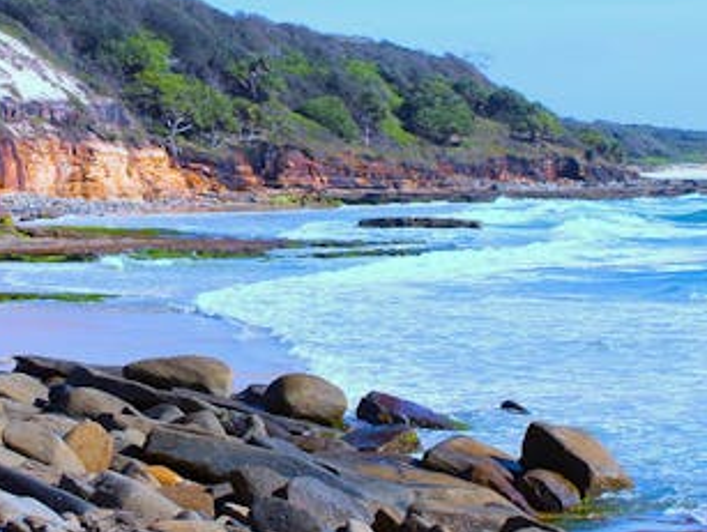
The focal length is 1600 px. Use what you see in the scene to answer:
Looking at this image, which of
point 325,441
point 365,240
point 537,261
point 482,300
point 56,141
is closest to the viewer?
point 325,441

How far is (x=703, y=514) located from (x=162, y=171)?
62.8 m

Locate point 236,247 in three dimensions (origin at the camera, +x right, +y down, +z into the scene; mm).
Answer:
(-2876, -448, 39201)

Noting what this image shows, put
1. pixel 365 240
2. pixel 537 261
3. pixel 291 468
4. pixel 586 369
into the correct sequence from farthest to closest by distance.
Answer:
pixel 365 240
pixel 537 261
pixel 586 369
pixel 291 468

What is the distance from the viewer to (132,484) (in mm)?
9270

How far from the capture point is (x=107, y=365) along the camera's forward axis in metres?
16.8

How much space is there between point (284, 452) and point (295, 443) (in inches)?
57.4

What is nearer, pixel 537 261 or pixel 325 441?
pixel 325 441

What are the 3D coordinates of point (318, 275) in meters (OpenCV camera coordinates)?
(-0.69, 0.18, 32.02)

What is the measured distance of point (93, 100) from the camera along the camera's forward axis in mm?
77183

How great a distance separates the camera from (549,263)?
35.7 meters

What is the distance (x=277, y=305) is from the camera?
25.5 m

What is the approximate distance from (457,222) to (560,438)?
4237 centimetres

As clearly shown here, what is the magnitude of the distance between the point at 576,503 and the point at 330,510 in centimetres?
281

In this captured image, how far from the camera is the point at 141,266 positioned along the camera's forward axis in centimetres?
3392

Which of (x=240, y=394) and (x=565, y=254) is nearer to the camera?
(x=240, y=394)

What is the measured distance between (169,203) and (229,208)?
2952 mm

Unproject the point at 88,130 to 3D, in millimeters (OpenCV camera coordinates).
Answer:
(-11669, -5975, 69862)

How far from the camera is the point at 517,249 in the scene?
41.2 m

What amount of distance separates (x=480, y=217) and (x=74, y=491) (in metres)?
53.3

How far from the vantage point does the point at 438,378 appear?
17.7m

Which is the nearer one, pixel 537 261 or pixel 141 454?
pixel 141 454

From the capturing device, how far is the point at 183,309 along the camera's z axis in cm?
2446
